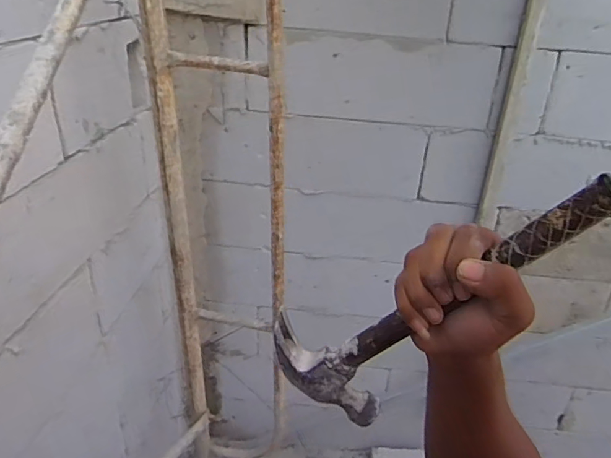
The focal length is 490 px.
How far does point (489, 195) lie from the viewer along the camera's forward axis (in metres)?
1.323

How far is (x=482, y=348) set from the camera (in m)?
0.317

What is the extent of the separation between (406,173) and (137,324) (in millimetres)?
810

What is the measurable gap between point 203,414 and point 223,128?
0.760 m

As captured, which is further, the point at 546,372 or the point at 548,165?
the point at 546,372

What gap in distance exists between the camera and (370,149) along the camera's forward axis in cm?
132.1

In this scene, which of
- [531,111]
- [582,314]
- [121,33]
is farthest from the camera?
[582,314]

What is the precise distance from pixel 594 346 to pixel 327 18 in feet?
4.285

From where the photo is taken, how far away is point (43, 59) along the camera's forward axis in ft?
1.558

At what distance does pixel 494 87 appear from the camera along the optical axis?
3.949 feet

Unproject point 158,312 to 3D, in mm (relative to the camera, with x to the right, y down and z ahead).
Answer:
(-423, 242, 1447)

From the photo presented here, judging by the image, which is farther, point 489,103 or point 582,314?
point 582,314

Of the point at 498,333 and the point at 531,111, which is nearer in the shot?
the point at 498,333

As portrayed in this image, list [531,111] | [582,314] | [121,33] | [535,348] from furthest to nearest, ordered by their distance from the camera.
[535,348], [582,314], [531,111], [121,33]

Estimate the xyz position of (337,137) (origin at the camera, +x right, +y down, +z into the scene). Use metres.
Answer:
(0.086, -0.247, 1.322)

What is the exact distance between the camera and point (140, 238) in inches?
48.51

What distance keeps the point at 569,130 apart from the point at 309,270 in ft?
2.706

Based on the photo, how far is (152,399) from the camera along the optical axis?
1440mm

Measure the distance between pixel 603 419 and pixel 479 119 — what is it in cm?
120.0

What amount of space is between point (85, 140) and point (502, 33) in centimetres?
96.1

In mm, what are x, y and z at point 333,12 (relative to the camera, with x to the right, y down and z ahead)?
(69, -521, 1179)

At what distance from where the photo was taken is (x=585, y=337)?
5.039 feet

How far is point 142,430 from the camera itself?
4.575 ft
